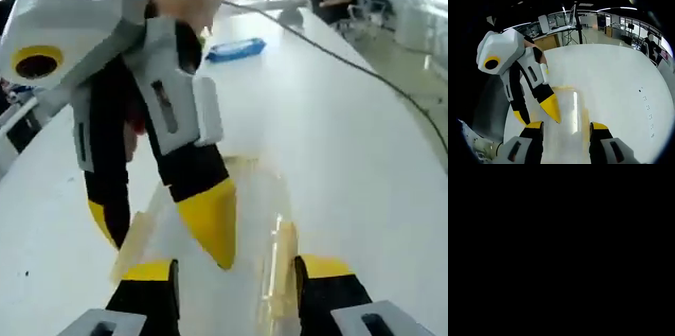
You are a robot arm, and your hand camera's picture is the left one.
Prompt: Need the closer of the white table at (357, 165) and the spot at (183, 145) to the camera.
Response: spot at (183, 145)

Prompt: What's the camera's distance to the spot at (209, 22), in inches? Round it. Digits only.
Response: 5

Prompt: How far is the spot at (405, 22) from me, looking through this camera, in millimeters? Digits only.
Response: 1882

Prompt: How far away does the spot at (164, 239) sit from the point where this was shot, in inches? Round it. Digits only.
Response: 9

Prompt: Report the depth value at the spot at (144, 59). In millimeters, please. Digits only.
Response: 95

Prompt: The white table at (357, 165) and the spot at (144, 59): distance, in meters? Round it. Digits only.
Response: 0.24

